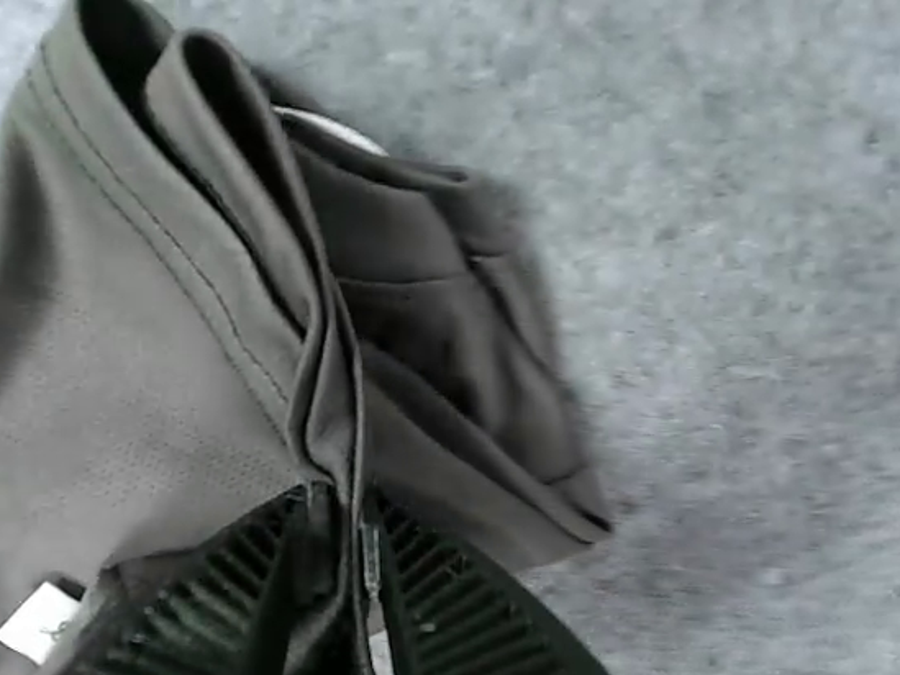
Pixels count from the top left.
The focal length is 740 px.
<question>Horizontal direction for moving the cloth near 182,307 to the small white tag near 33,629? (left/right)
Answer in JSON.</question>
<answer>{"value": "left"}</answer>
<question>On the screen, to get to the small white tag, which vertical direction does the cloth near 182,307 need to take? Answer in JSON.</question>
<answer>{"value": "down"}</answer>
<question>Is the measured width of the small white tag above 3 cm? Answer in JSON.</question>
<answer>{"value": false}</answer>
